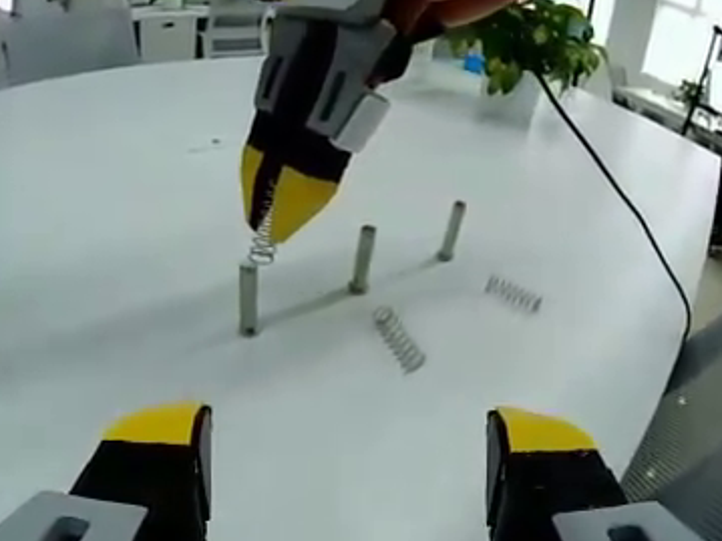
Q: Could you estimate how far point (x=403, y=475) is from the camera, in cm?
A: Seen from the camera, point (x=403, y=475) lies at a depth of 22.1 cm.
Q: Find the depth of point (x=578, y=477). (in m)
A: The camera sees point (x=578, y=477) at a depth of 0.075 m.
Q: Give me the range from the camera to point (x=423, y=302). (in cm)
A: The estimated depth of point (x=423, y=302) from the camera is 34.6 cm.
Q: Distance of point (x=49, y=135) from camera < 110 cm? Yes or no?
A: yes
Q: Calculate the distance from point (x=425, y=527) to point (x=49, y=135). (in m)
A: The straight-line distance between point (x=425, y=527) and point (x=49, y=135) is 0.686 m.
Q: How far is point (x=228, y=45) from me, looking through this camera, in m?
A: Point (x=228, y=45) appears at a camera distance of 2.680 m.
